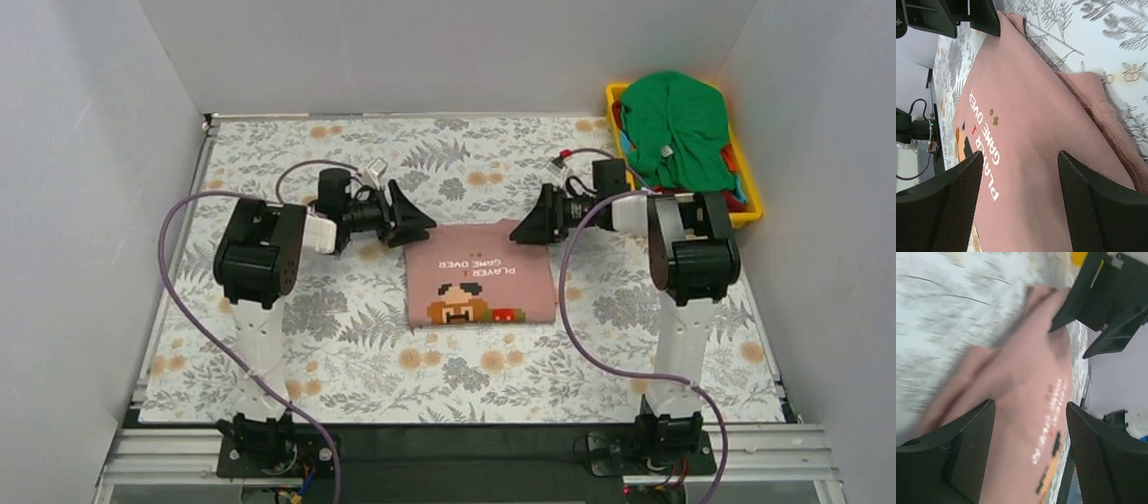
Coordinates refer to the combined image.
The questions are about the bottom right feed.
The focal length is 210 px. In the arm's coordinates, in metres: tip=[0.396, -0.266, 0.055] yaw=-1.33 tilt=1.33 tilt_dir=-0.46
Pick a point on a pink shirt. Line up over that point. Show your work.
Pink shirt: at (1025, 372)
Spot straight below the gripper: (998, 403)
Error right in the image ≈ 0.037 m
Error up in the image ≈ 0.023 m
Image right, in the arm's axes = (cos(yaw), sin(yaw)) = (cos(-1.33), sin(-1.33)) = (0.238, -0.971)
Image up, in the arm's axes = (-sin(yaw), cos(yaw)) = (0.971, 0.238)
Move = error right * image right + error up * image up = 0.037 * (0.238, -0.971) + 0.023 * (0.971, 0.238) = (0.031, -0.030) m
Target = tip + move = (0.396, -0.266) + (0.031, -0.030) = (0.427, -0.296) m
Distance to move = sqrt(0.031^2 + (-0.030)^2) = 0.043 m
Lined up before moving (within 0.02 m)? 0.043 >= 0.02, so no
